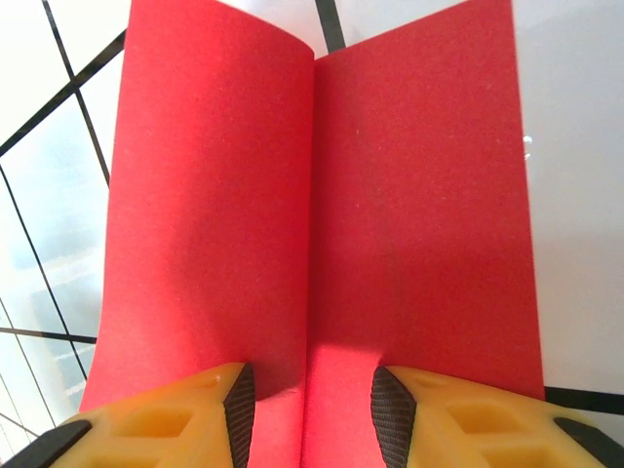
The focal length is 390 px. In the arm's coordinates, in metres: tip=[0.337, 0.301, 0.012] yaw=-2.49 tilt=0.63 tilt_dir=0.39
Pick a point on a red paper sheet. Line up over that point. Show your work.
Red paper sheet: at (207, 287)
Where the gripper would land: (327, 372)
Error right in the picture ≈ -0.021 m
Error up in the picture ≈ 0.025 m
Picture right, in the arm's axes = (cos(yaw), sin(yaw)) = (cos(-2.49), sin(-2.49)) = (-0.795, -0.606)
Picture up, in the arm's axes = (-sin(yaw), cos(yaw)) = (0.606, -0.795)
Move = error right * picture right + error up * picture up = -0.021 * (-0.795, -0.606) + 0.025 * (0.606, -0.795) = (0.032, -0.007) m
New position = tip + move = (0.337, 0.301) + (0.032, -0.007) = (0.369, 0.294) m
Length of the move = sqrt(0.032^2 + (-0.007)^2) = 0.033 m
Already lined up (within 0.02 m)? 0.033 >= 0.02, so no
